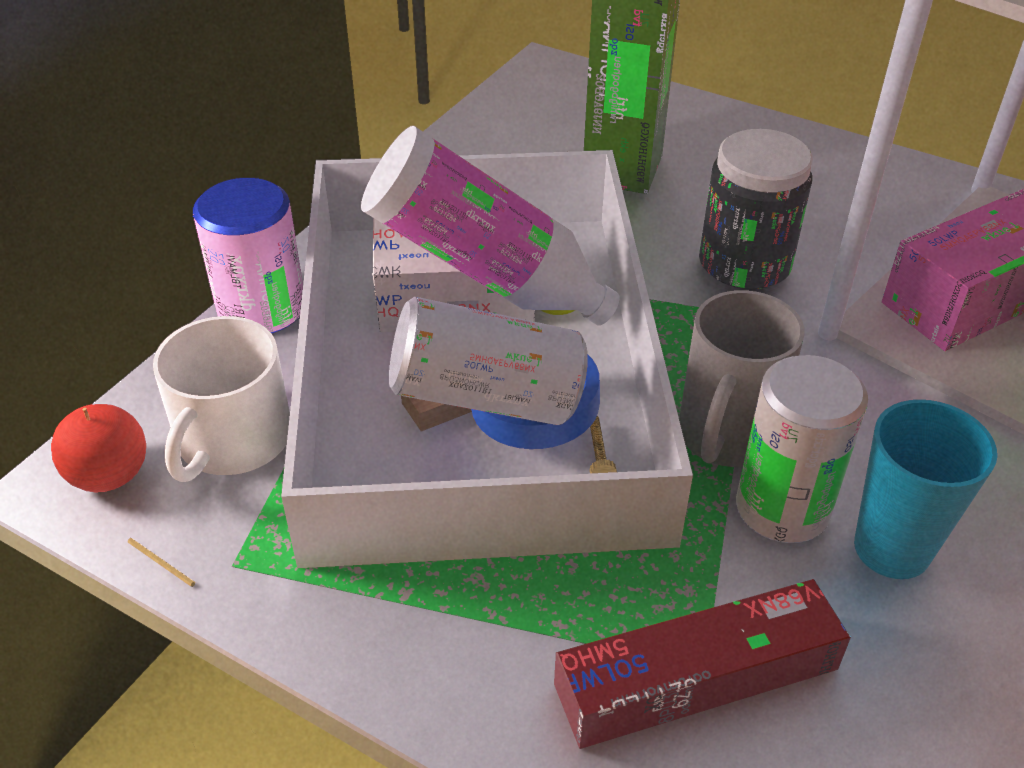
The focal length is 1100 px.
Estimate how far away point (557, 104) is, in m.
1.18
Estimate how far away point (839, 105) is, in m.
2.67
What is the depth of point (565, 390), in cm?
72.2
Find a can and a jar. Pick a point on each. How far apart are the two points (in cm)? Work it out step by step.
Can: at (487, 362), depth ≈ 70.7 cm
Jar: at (755, 208), depth ≈ 89.0 cm
Difference across the image ≈ 24.8 cm
Depth difference = 89.0 − 70.7 = 18.3 cm
Total distance = √(difference across the image² + depth difference²) = √(24.8² + 18.3²) = 30.8 cm
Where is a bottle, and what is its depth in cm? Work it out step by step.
Position in the image: (483, 229)
Edge pixels: (379, 162), (610, 316)
Span in the image = √((610 − 379)² + (316 − 162)²) = 278 px
True span ≈ 20.8 cm
Distance from the camera = focal length × true span / span in the image = 1100 × 20.8 / 278 = 82.3 cm
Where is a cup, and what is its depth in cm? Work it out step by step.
Position in the image: (911, 502)
Edge pixels: (859, 557), (958, 408)
Span in the image = √((958 − 859)² + (557 − 408)²) = 179 px
True span ≈ 12.0 cm
Distance from the camera = focal length × true span / span in the image = 1100 × 12.0 / 179 = 73.7 cm
